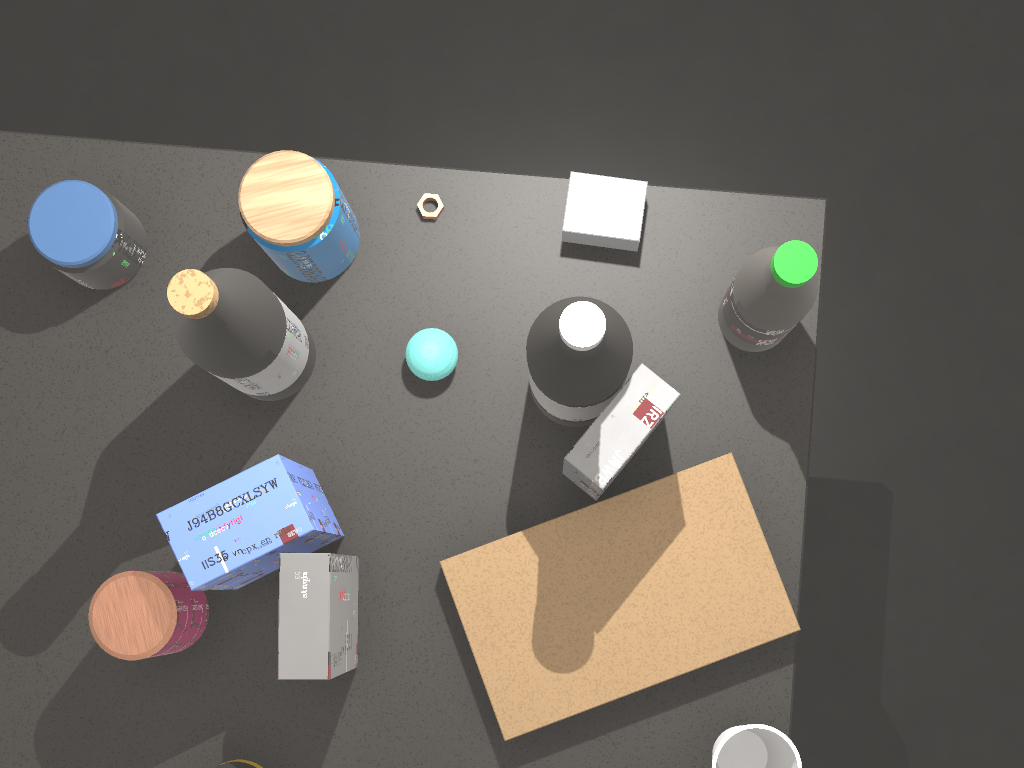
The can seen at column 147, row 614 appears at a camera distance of one hundred twenty centimetres.
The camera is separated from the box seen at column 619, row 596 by one hundred twenty-nine centimetres.
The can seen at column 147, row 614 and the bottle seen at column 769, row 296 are fifty-one centimetres apart.
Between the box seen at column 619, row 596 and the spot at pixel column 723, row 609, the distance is eight centimetres.
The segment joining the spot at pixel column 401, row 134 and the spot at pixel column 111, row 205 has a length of ninety-eight centimetres.
